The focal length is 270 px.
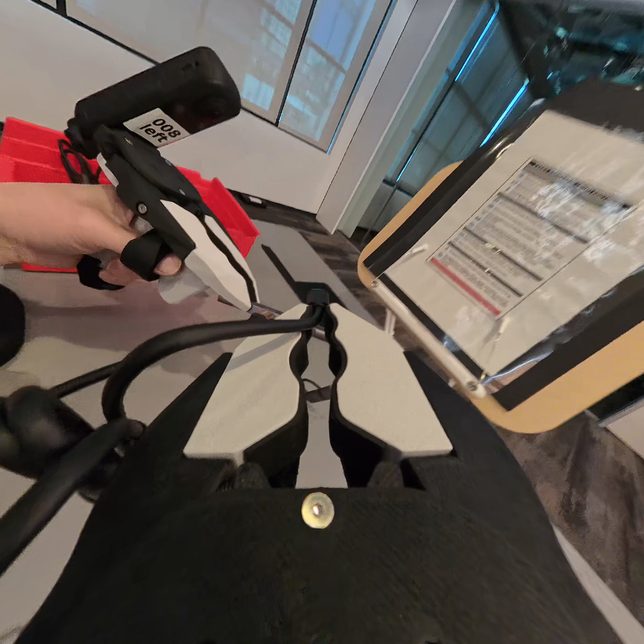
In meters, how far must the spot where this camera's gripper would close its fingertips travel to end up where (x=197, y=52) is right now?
0.185

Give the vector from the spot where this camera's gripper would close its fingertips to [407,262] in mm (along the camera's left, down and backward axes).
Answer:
(-131, -84, -263)

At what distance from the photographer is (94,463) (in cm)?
5.4

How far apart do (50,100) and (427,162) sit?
14.182 feet

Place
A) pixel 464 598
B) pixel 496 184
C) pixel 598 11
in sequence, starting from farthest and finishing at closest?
pixel 598 11 → pixel 496 184 → pixel 464 598

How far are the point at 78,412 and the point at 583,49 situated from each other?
477.7 cm

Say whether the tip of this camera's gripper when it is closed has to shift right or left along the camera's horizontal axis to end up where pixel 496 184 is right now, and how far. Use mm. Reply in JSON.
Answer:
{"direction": "right", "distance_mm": 235}

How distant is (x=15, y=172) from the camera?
1.225ft

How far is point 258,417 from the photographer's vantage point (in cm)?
7.2

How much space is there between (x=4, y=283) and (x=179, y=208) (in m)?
0.271

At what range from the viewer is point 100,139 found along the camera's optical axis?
177 mm

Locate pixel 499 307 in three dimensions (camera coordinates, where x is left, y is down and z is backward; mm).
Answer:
(-220, -18, -334)

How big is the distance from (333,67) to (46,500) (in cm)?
357.7

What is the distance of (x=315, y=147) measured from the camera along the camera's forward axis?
3.021m

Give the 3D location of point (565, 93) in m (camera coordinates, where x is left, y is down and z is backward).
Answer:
(-0.363, -0.340, -0.402)

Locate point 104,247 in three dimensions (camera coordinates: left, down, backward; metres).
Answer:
(0.154, -0.053, -0.191)

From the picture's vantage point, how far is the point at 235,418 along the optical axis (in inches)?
2.84

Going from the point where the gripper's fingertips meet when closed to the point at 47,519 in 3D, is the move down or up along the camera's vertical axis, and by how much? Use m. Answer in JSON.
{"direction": "down", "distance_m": 0.041}

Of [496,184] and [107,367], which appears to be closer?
[107,367]

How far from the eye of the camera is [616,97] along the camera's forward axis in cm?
36.4

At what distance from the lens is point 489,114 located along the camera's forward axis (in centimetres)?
416.7

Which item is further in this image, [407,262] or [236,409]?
[407,262]

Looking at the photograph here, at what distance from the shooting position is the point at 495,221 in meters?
0.355

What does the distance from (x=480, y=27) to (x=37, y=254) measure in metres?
4.888

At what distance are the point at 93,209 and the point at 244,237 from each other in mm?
255

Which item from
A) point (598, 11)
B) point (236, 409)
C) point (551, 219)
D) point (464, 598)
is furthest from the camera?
point (598, 11)

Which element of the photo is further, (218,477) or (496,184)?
(496,184)
